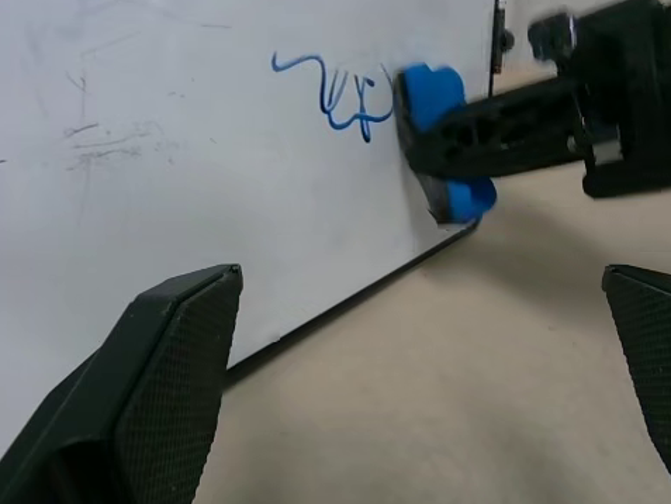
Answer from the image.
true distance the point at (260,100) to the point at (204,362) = 97 millimeters
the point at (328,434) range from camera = 173 millimeters
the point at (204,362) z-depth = 86 millimeters
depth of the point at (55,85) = 117 millimeters
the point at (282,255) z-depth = 183 millimeters
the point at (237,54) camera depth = 151 millimeters
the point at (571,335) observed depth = 228 millimeters
